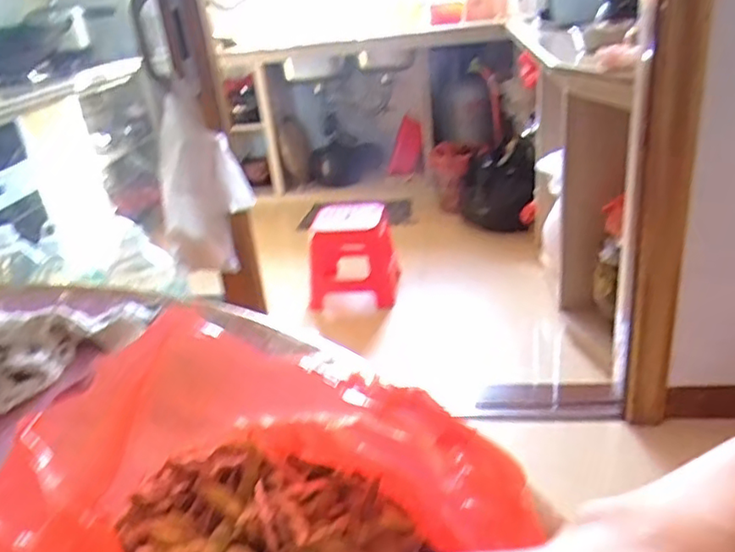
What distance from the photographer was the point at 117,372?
1.026 ft

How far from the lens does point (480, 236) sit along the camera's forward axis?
246.3cm

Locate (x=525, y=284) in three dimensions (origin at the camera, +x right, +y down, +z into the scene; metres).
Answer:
(0.508, 0.026, 2.018)

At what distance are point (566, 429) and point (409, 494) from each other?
4.216ft

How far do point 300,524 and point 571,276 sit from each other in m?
1.558

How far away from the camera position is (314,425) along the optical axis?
1.275 feet

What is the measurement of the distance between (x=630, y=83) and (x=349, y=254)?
0.981 m

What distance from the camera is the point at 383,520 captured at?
0.340 meters

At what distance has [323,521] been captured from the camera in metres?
0.344

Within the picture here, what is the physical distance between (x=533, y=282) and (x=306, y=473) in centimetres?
173.7

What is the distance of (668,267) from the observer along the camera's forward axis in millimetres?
1334

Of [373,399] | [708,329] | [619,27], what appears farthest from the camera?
[619,27]

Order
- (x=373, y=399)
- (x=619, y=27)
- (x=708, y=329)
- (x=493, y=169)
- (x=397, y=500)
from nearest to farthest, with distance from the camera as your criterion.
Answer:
(x=373, y=399)
(x=397, y=500)
(x=708, y=329)
(x=619, y=27)
(x=493, y=169)

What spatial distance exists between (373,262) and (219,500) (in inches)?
67.74

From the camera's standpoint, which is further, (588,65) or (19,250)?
(19,250)

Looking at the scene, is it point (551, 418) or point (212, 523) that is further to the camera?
point (551, 418)

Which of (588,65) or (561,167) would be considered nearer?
(588,65)

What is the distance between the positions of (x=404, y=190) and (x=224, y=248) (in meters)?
1.580

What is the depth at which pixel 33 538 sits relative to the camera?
0.739 ft

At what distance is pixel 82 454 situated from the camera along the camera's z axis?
0.299 meters

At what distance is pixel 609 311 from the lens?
162.7 cm

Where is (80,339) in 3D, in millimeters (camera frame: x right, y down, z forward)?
(-269, 59, 588)

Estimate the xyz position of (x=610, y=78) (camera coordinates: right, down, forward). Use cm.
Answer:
(55.3, -44.9, 142.7)
